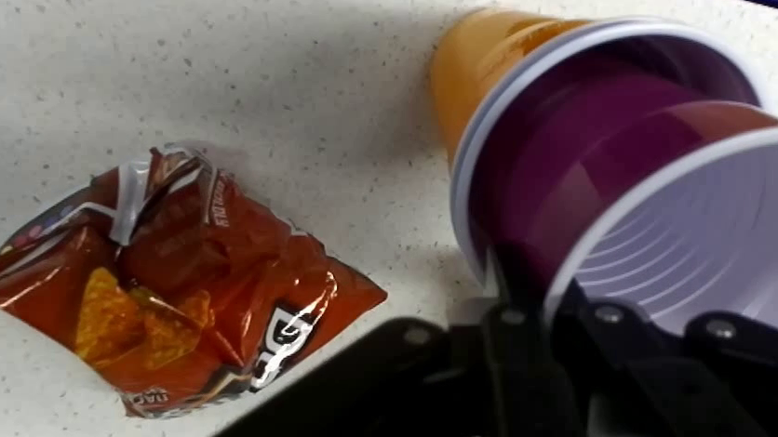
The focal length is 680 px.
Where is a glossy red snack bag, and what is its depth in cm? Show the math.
Pixel: (171, 287)
Opposite edges: (79, 189), (234, 396)
Size in pixels = sqrt((234 - 79)^2 + (396 - 189)^2) = 259 px
Physical size ≈ 9.6 cm
Depth = focal length * physical size / size in pixels = 680 * 9.6 / 259 = 25.2 cm
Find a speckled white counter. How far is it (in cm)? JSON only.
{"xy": [30, 8], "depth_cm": 25.9}
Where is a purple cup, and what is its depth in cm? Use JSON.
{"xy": [729, 231], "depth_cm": 19.2}
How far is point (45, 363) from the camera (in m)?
0.327
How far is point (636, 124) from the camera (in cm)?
14.5
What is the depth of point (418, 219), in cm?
32.3
